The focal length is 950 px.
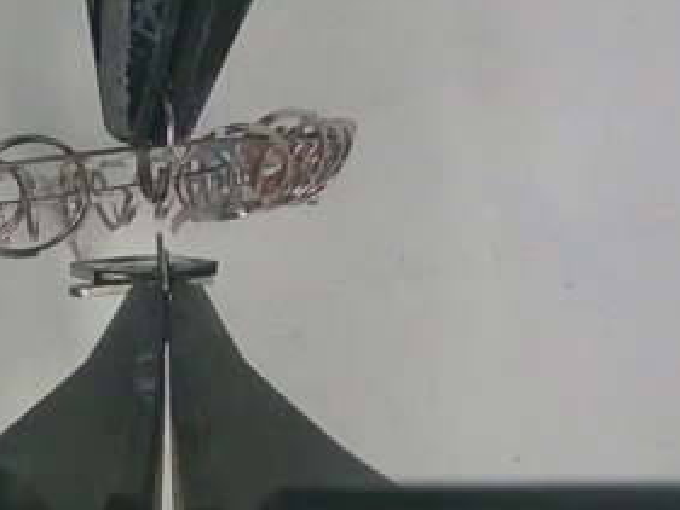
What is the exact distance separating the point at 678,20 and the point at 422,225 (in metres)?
0.159

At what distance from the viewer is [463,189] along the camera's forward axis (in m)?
0.412

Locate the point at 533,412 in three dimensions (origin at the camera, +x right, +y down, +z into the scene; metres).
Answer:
(0.079, 0.066, 0.422)

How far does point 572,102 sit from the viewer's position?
43.1 centimetres

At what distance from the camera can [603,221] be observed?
0.436m

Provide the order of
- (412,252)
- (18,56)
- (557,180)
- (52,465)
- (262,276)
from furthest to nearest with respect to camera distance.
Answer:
1. (557,180)
2. (412,252)
3. (262,276)
4. (18,56)
5. (52,465)

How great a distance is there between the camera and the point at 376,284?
396mm

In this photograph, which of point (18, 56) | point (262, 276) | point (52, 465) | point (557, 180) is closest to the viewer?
point (52, 465)

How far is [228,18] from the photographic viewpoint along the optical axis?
14.0 cm

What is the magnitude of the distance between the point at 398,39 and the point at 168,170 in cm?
25.2

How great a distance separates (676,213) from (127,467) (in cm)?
40.7

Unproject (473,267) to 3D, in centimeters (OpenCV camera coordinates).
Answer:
(5.4, 0.4, 41.3)

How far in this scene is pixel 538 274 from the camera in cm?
42.4

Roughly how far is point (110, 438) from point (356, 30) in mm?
330

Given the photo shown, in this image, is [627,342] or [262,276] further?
[627,342]

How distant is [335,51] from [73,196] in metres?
0.239

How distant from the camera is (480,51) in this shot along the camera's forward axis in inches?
16.36

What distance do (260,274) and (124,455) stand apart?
0.969 feet

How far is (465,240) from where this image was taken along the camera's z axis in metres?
0.412

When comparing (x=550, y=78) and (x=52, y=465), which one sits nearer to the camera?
(x=52, y=465)

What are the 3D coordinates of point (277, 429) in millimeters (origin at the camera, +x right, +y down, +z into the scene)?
(-6, 16, 90)

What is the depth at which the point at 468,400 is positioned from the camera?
0.411m

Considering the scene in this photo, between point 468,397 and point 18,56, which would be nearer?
point 18,56
